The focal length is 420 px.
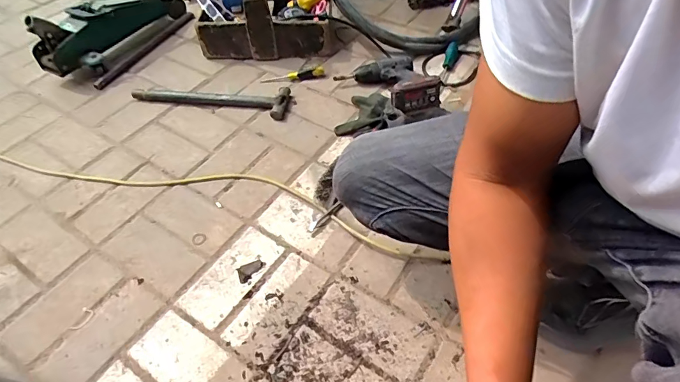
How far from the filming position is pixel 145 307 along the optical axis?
702mm

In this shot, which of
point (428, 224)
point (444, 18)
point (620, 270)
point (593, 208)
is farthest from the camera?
point (444, 18)

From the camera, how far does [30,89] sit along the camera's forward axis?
1111 mm

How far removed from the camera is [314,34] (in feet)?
3.418

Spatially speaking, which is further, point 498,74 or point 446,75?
point 446,75

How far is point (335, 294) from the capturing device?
706mm

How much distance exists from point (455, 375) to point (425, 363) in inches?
1.75

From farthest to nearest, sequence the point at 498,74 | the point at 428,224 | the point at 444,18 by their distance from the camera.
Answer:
the point at 444,18, the point at 428,224, the point at 498,74

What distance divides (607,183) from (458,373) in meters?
0.422

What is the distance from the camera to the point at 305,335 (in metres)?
0.662

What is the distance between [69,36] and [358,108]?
0.744 meters

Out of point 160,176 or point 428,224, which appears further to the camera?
point 160,176

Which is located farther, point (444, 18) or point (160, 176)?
point (444, 18)

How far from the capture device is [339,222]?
0.797m

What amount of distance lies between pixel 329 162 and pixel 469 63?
478 millimetres

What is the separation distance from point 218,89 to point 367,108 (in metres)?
0.381

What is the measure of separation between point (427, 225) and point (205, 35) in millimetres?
832

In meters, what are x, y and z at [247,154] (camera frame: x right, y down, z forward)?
(-0.201, -0.079, 0.923)

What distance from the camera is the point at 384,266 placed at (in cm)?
73.4

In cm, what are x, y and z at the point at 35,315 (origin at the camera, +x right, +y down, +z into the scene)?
(-50.4, 20.6, 70.0)

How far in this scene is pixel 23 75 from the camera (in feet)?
3.681

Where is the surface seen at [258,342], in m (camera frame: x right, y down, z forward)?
(-0.128, 0.237, 0.658)

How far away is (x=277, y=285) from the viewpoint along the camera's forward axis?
2.361ft
